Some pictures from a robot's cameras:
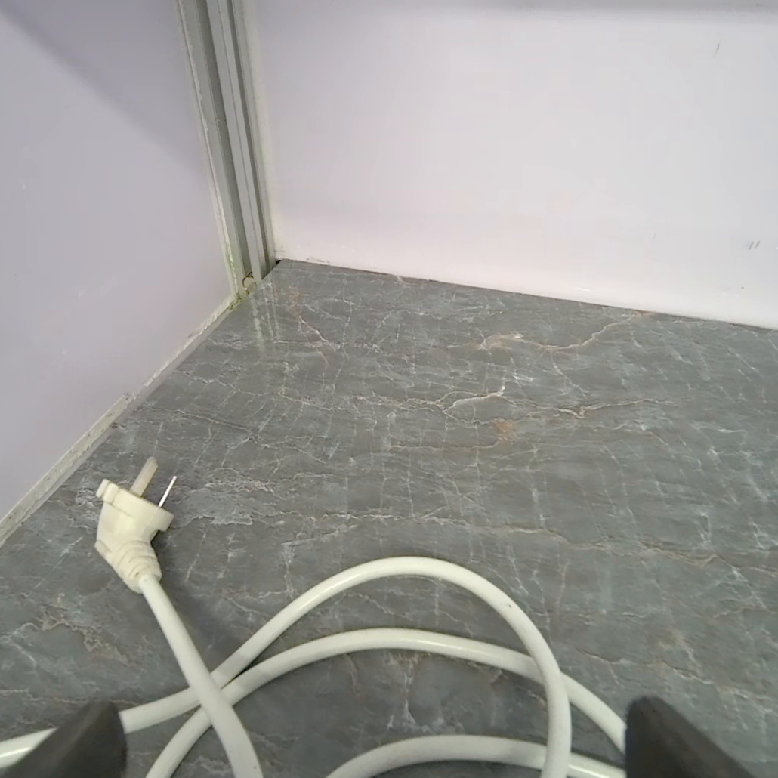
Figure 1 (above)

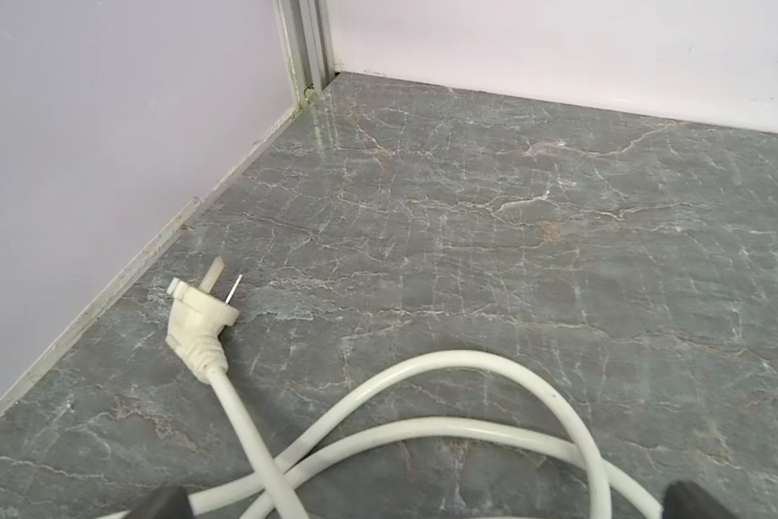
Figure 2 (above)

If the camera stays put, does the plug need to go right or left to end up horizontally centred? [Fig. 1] right
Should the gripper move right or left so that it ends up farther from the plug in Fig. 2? right
